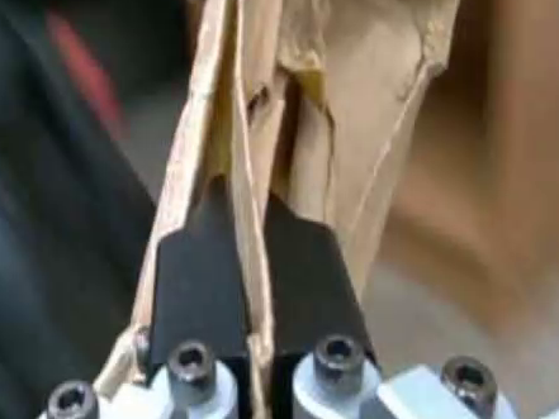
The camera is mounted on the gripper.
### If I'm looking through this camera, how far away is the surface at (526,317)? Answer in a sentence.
That's 58.8 centimeters.

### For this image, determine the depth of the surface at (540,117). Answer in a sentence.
The surface at (540,117) sits about 53.4 centimeters away.

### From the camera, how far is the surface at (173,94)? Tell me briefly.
Roughly 97.9 centimeters.

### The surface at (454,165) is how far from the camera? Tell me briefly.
63.7 centimeters.

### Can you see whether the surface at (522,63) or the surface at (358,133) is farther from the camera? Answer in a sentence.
It's the surface at (522,63).

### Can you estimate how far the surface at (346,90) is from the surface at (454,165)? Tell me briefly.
About 50.9 centimeters.

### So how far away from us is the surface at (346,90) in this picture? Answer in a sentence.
It's about 15.1 centimeters away.

